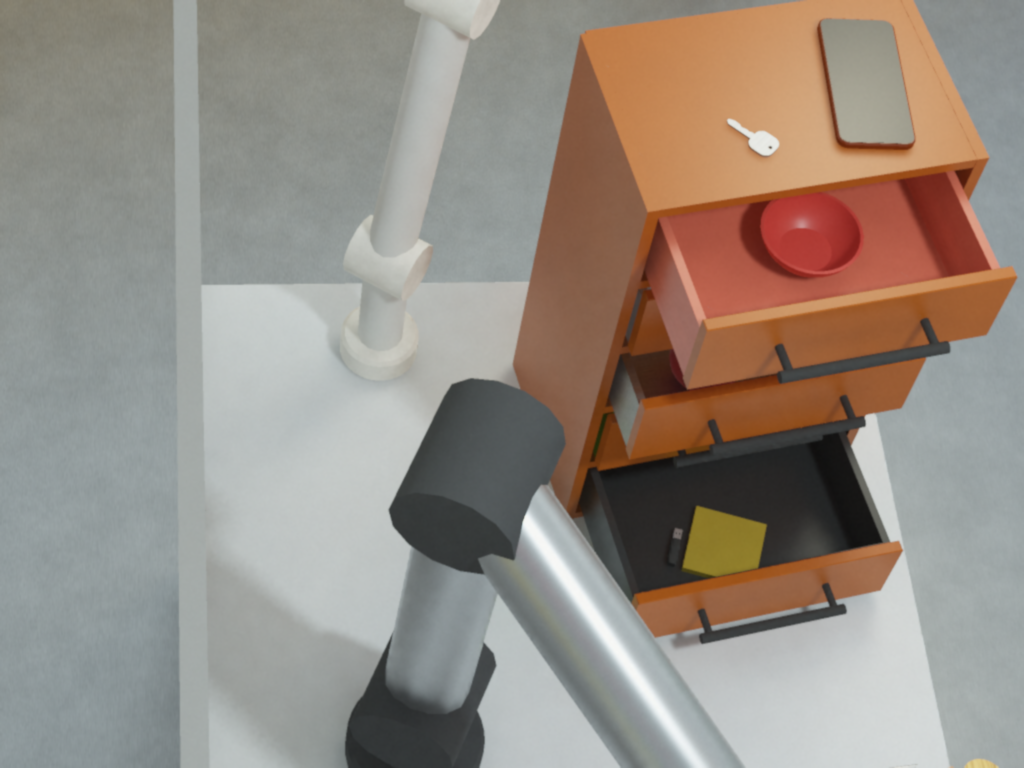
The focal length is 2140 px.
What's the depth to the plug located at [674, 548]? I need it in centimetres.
221
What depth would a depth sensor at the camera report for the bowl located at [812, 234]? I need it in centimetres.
193
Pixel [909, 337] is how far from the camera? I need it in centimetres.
186
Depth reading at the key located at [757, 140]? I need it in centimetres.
184
